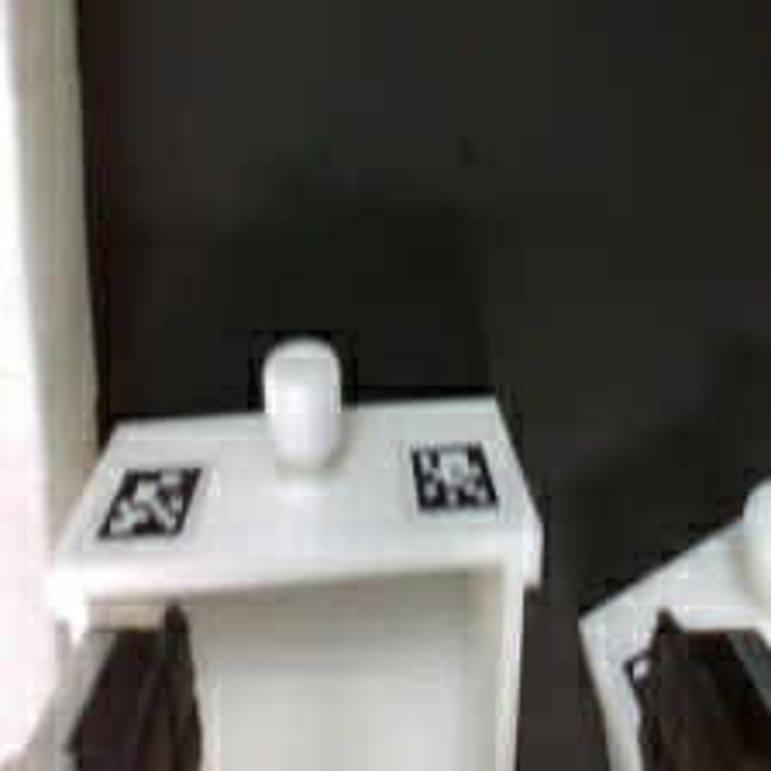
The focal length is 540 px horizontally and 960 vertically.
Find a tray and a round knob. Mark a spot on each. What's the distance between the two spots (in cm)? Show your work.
Tray: pixel (311, 569), depth ~ 12.6 cm
Round knob: pixel (304, 397), depth ~ 13.3 cm
Difference across the image ~ 2.2 cm
Depth difference = 13.3 - 12.6 = 0.7 cm
Total distance = sqrt(difference across the image**2 + depth difference**2) = sqrt(2.2**2 + 0.7**2) = 2.3 cm
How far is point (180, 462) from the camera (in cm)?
14.8
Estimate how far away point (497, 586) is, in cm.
14.2
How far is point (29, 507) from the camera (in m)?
0.132
